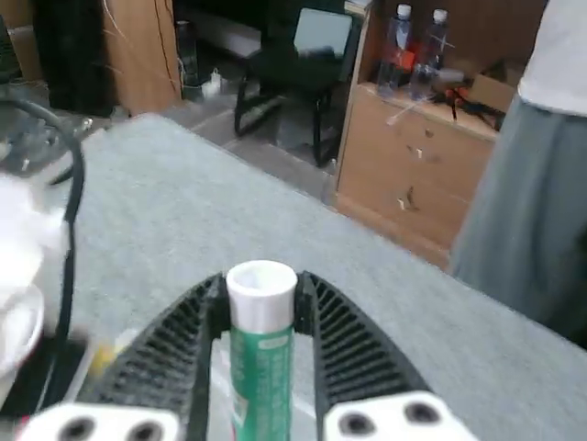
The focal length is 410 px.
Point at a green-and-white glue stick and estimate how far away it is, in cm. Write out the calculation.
Pixel: (261, 358)
Edge pixels: (230, 350), (293, 350)
Span in the image = 293 − 230 = 63 px
True span ≈ 1.9 cm
Depth = focal length × true span ÷ span in the image = 410 × 1.9 ÷ 63 = 12.4 cm
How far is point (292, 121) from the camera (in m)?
2.158
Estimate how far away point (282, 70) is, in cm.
175.4
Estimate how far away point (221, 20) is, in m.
2.381
